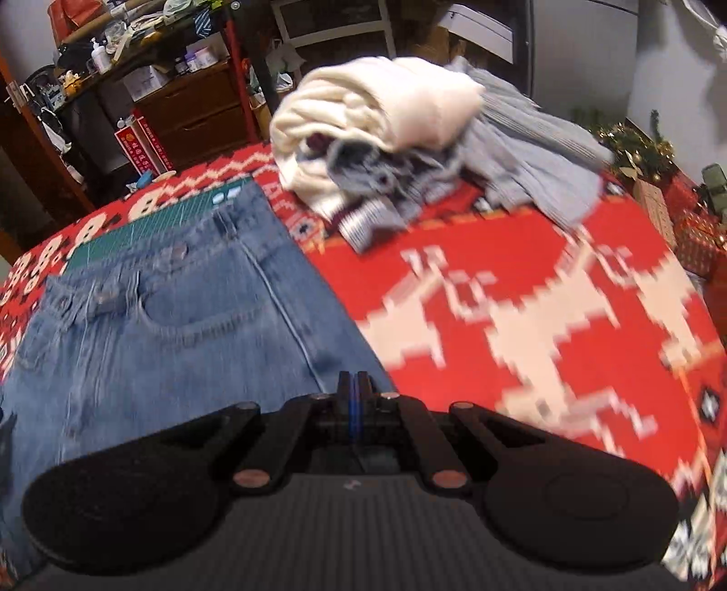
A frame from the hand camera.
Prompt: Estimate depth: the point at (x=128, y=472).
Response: ~5 cm

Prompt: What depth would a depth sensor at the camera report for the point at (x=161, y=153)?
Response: ~142 cm

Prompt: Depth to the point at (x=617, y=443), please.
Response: ~12 cm

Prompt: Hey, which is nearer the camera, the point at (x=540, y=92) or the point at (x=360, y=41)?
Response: the point at (x=540, y=92)

